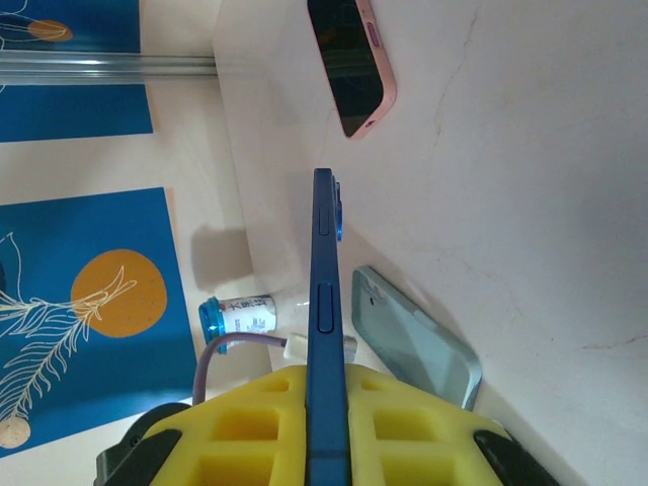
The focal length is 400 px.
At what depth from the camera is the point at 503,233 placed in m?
0.225

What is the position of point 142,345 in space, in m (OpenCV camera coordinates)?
(-0.337, 0.193, 0.742)

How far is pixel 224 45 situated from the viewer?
679 millimetres

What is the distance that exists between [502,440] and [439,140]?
0.226 meters

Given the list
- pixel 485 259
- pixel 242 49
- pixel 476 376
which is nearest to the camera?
pixel 485 259

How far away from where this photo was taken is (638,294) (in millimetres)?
167

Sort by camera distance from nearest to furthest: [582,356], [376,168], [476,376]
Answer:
[582,356]
[476,376]
[376,168]

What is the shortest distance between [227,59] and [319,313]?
2.287ft

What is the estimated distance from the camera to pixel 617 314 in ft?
0.578

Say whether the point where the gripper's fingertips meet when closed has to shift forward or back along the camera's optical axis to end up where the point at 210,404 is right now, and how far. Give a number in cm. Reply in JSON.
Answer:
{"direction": "back", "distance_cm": 2.2}

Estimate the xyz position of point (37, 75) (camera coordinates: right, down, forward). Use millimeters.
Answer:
(-505, -298, 700)

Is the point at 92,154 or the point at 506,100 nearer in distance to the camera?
the point at 506,100

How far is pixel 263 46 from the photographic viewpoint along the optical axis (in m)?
0.514

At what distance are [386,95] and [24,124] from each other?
71.2cm

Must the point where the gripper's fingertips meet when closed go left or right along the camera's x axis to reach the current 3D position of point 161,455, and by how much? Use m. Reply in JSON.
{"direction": "left", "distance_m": 0.025}

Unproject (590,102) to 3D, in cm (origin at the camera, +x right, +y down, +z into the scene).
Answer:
(11.7, -6.1, 17.1)

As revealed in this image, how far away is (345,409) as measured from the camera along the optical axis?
74 mm

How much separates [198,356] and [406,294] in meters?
0.581

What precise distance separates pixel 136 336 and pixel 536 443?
2.284 ft

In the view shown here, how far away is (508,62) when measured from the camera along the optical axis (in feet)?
0.668

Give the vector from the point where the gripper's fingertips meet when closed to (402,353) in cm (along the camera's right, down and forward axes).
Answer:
(6.7, 6.1, 24.5)

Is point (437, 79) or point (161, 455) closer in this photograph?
point (161, 455)

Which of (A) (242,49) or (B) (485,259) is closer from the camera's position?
(B) (485,259)

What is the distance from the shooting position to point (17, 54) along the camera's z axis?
670 millimetres

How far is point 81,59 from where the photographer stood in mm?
711

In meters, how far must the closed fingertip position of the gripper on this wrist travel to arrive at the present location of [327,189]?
0.074

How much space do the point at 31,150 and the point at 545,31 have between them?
0.808 meters
